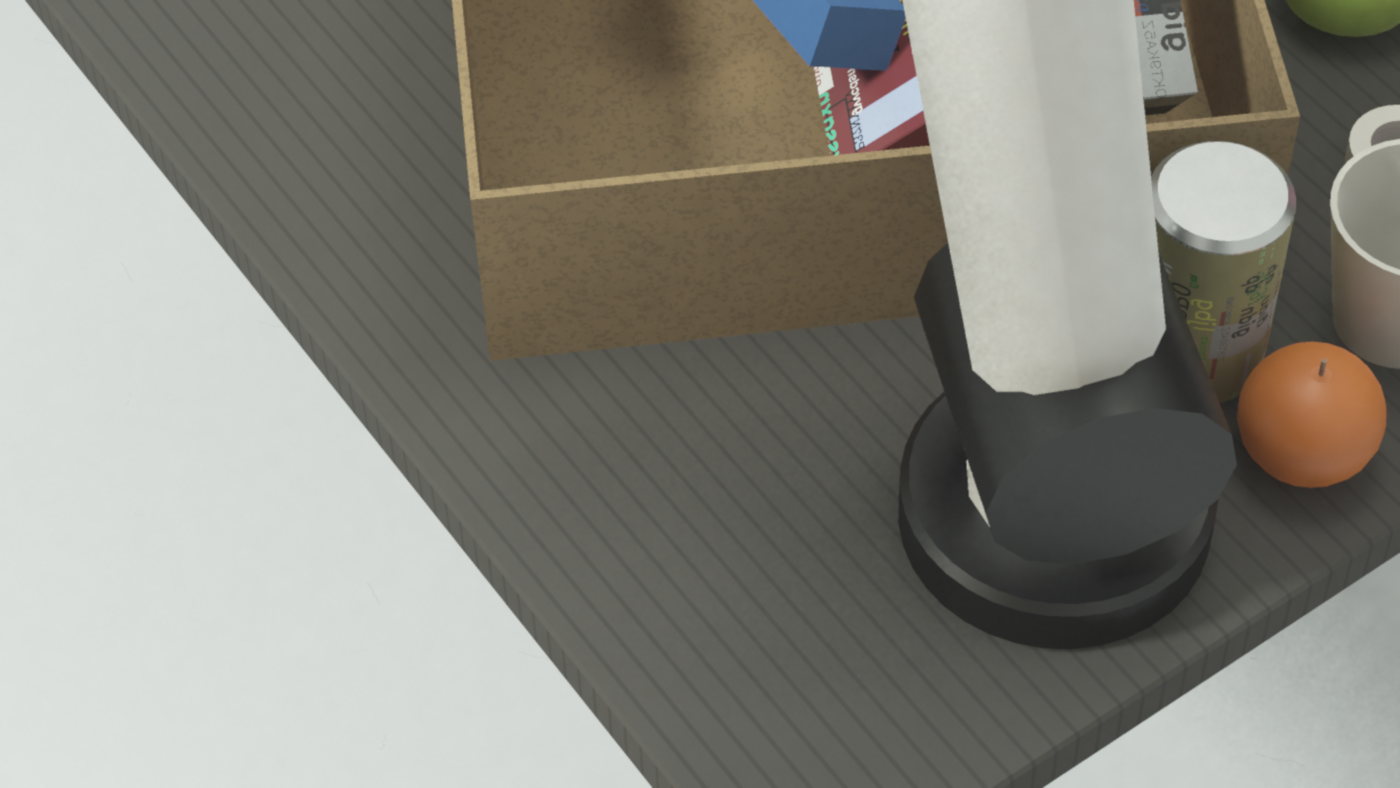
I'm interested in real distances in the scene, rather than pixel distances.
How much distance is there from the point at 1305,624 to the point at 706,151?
2.940 ft

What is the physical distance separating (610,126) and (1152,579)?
0.388m

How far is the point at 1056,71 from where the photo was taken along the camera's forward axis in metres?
1.112

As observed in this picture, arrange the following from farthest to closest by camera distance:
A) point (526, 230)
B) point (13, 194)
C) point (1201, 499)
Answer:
point (13, 194), point (526, 230), point (1201, 499)

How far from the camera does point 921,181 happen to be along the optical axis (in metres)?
1.420

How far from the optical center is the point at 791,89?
1587 millimetres

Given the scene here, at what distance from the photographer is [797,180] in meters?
1.410

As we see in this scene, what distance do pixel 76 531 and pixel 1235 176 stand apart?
121.9cm

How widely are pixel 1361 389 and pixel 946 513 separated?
0.196 m

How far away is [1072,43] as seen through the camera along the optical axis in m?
1.103

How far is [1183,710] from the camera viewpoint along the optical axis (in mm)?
2243

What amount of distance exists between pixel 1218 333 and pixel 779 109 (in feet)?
0.923

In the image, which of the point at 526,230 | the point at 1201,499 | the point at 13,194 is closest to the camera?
the point at 1201,499

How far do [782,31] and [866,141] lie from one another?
6.7 cm

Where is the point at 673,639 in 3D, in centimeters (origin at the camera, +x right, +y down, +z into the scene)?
(-1.2, 11.1, 139.4)

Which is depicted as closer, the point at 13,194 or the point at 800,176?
the point at 800,176

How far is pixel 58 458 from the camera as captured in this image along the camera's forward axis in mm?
2398

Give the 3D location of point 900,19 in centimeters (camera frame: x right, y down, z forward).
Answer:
(9.4, -17.5, 145.0)

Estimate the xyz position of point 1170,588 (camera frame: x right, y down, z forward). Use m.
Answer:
(0.209, 0.086, 1.373)

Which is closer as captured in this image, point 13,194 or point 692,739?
point 692,739

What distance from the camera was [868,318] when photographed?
149.8cm

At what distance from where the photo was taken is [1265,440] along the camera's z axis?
1.404 m
